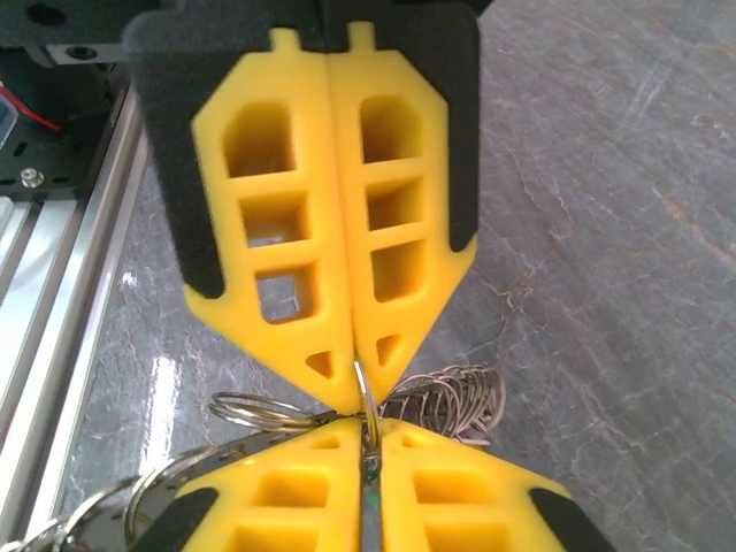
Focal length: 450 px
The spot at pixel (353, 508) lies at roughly 6 cm from the camera.
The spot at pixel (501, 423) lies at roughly 24 cm from the camera.
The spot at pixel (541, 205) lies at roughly 33 cm from the camera.
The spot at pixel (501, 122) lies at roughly 39 cm from the camera.
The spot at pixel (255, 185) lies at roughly 7 cm from the camera.
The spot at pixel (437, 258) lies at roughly 8 cm from the camera.
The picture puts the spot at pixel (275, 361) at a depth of 8 cm.
